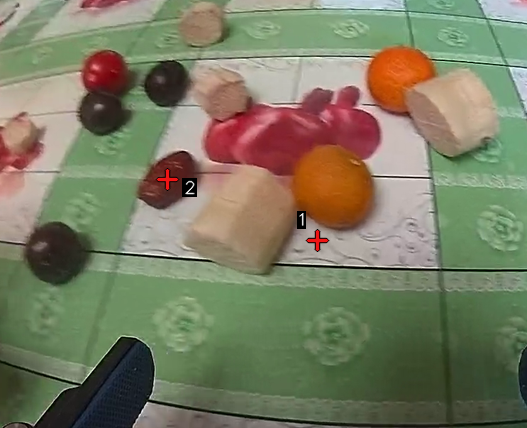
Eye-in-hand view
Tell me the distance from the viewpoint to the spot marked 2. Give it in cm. 19 cm
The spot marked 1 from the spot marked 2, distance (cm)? 7 cm
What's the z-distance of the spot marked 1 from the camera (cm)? 17 cm
